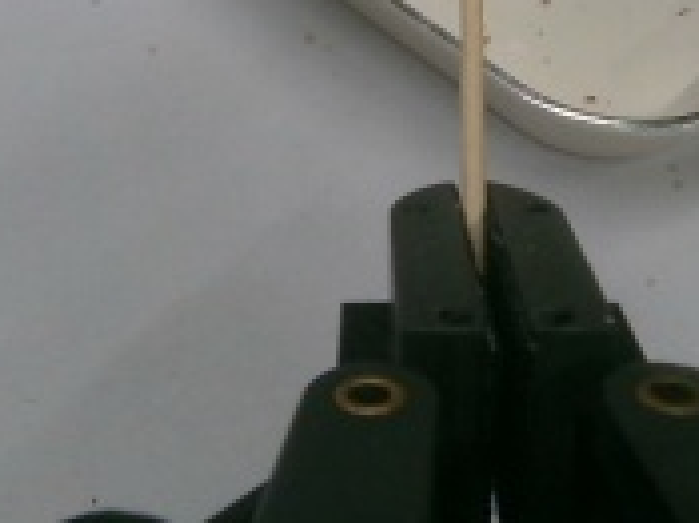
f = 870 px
> Tell me the distance between the camera and the spot at pixel (225, 281).
144 mm
> How long would a straight line from the spot at pixel (101, 273) to the spot at pixel (177, 201) be?
18 mm
> in the picture how much farther away the spot at pixel (177, 201) is than the spot at pixel (409, 249)
62 mm
> Work out whether the spot at pixel (185, 369) or the spot at pixel (425, 213) is the more distant one.
the spot at pixel (185, 369)
> Of the spot at pixel (165, 13) and the spot at pixel (101, 273), which sits deeper in the scene?
the spot at pixel (165, 13)
